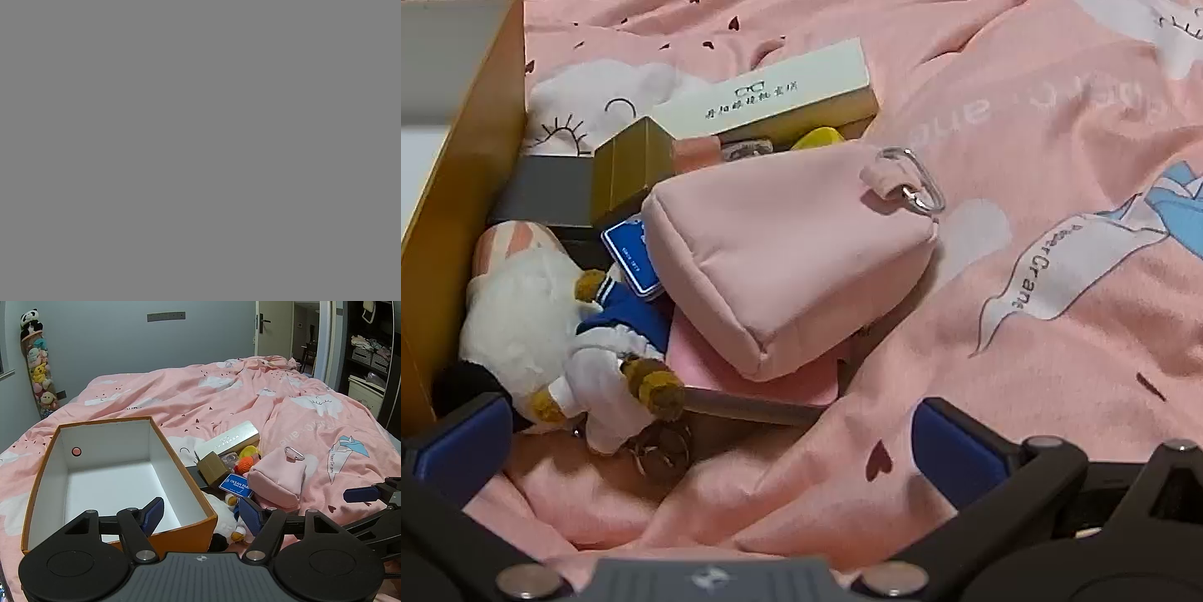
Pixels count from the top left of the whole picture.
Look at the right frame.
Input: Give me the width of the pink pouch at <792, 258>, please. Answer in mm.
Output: Approx. 119 millimetres
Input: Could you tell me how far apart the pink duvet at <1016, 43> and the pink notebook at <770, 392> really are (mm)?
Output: Approx. 269 millimetres
